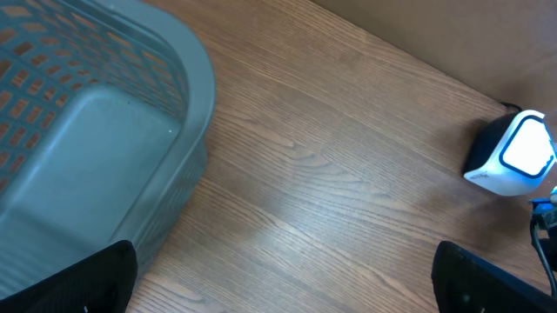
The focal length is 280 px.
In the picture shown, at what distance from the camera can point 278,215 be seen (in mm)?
457

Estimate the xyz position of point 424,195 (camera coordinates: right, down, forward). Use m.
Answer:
(0.246, 0.064, 0.479)

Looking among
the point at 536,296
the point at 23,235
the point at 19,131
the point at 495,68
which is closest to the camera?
the point at 536,296

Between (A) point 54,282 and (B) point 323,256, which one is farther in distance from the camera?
(B) point 323,256

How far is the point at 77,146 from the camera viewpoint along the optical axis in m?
0.438

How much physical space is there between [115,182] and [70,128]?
0.113m

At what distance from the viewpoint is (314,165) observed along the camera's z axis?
0.474m

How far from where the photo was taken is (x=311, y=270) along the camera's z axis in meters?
0.447

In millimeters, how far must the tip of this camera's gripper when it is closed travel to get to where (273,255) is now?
372

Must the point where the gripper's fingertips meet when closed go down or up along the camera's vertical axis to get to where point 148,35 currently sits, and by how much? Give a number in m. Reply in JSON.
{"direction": "up", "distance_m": 0.126}

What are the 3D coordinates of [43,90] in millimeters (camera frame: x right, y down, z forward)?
(-320, -91, 379)

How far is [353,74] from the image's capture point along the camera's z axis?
0.503m

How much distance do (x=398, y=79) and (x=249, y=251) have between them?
39.5cm

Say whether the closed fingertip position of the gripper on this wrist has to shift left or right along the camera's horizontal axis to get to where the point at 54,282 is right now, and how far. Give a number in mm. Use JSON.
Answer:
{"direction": "left", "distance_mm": 52}

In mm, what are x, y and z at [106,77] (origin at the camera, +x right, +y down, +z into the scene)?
(-249, -115, 403)

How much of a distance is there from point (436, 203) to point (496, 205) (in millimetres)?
110

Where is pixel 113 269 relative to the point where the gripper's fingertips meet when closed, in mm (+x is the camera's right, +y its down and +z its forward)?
(-48, -1, -12)

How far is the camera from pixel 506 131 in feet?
1.403

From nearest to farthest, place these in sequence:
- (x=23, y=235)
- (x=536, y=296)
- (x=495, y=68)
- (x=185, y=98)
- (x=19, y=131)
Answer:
(x=536, y=296)
(x=185, y=98)
(x=19, y=131)
(x=23, y=235)
(x=495, y=68)

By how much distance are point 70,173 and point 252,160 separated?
28.2 cm

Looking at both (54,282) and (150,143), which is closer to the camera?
(54,282)

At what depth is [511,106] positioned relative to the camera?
0.508 m

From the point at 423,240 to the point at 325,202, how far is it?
0.581 ft

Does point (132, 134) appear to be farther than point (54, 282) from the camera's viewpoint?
Yes

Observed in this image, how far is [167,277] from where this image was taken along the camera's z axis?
430mm

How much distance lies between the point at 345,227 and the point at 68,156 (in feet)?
1.487

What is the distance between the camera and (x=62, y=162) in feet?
1.422
